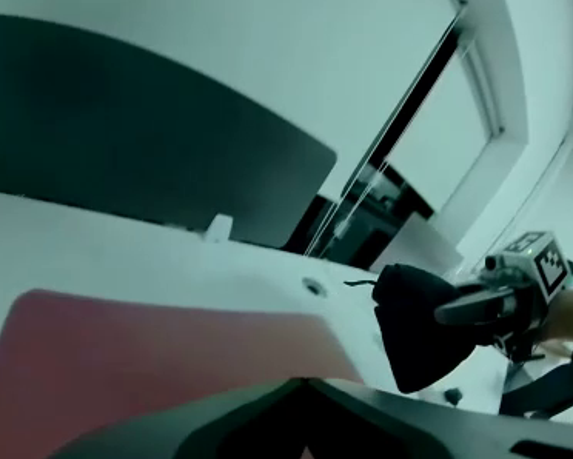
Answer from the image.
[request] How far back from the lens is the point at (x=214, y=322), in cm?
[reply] Roughly 26.5 centimeters.
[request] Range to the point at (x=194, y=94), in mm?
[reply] The point at (x=194, y=94) sits about 293 millimeters away.
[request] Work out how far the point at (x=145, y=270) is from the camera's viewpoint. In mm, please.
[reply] Looks like 276 millimeters.
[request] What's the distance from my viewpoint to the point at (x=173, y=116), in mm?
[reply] Estimated at 295 millimeters.
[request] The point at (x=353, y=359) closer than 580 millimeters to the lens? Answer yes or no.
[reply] yes
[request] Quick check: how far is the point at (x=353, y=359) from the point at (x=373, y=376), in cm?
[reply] Around 4.5 centimeters.
